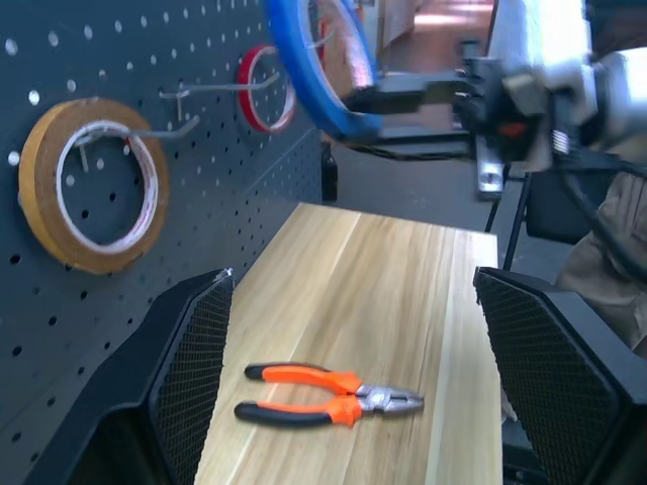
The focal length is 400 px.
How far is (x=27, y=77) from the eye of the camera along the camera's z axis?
194 millimetres

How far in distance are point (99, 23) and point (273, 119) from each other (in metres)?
0.242

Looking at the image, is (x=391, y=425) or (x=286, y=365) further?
(x=286, y=365)

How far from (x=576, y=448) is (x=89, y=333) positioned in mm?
273

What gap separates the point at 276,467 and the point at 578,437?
0.277 metres

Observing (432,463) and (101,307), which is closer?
(101,307)

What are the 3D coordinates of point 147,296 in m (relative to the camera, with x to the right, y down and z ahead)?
(-0.135, 0.040, 0.305)

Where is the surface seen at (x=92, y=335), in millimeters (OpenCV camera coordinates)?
(-151, 60, 260)

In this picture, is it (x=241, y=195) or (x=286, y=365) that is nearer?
(x=286, y=365)

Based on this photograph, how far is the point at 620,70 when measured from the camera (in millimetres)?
201

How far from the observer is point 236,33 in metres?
0.354

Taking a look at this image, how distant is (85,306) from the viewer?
0.250 meters

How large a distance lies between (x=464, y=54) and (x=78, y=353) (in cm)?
30.2

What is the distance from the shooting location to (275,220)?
0.527m

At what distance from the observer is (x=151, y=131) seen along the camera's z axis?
0.259 meters

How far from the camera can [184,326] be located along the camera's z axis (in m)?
0.071

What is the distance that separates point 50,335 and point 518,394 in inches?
9.73

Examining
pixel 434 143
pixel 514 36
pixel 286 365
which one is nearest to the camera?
pixel 514 36

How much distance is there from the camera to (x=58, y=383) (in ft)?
0.794

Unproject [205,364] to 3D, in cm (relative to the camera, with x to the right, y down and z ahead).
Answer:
(-2.3, 2.4, 8.0)

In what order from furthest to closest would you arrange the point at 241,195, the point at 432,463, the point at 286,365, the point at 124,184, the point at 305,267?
the point at 305,267
the point at 241,195
the point at 286,365
the point at 432,463
the point at 124,184

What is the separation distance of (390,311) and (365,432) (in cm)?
13.9

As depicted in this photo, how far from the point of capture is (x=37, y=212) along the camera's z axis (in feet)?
0.637
